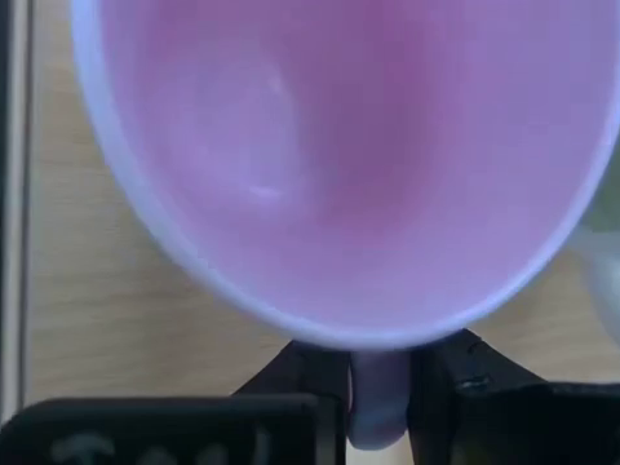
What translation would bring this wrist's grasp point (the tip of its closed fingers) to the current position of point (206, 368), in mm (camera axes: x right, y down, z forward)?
(-48, 26, 30)

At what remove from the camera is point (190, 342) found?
138mm

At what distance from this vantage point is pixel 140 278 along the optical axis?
0.14 meters

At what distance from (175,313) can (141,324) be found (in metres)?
0.01

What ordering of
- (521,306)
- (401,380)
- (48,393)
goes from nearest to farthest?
(401,380) → (48,393) → (521,306)

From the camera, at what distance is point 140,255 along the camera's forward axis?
138mm

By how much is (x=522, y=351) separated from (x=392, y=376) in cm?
11.2

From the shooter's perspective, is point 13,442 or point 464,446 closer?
point 13,442

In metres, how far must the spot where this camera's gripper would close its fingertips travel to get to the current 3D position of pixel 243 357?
0.05

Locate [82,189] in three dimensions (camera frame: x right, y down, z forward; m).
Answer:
(-0.073, -0.014, 0.135)

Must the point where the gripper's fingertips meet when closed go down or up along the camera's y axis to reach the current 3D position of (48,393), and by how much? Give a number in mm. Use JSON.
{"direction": "down", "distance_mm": 29}

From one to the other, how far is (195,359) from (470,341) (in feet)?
0.31

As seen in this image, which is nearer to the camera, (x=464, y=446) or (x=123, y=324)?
(x=464, y=446)

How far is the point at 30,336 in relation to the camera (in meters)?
0.13

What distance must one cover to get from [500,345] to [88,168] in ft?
0.54

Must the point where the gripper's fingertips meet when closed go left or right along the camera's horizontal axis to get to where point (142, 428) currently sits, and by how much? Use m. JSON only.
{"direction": "left", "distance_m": 0.028}

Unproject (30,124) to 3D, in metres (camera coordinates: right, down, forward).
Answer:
(-0.088, -0.034, 0.134)

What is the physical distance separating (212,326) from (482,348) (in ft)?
0.31

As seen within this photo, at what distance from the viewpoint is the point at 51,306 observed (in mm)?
130

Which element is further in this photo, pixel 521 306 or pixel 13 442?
pixel 521 306

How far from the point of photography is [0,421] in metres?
0.10

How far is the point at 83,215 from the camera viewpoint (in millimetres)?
135

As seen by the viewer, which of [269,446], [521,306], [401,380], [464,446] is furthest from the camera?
[521,306]

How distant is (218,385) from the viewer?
0.14 meters

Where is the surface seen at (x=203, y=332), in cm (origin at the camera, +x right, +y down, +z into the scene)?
(-3.5, 3.3, 14.0)

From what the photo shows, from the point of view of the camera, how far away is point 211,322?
0.14 metres

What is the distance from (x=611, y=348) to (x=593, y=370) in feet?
0.05
